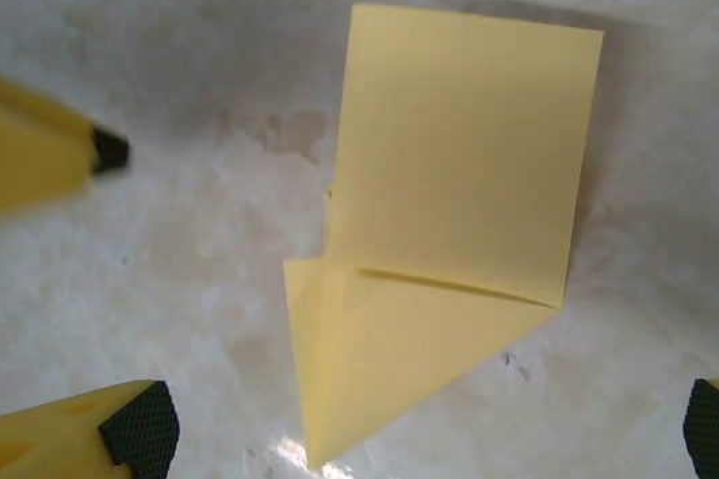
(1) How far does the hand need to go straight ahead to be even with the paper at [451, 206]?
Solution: Approximately 12 cm.
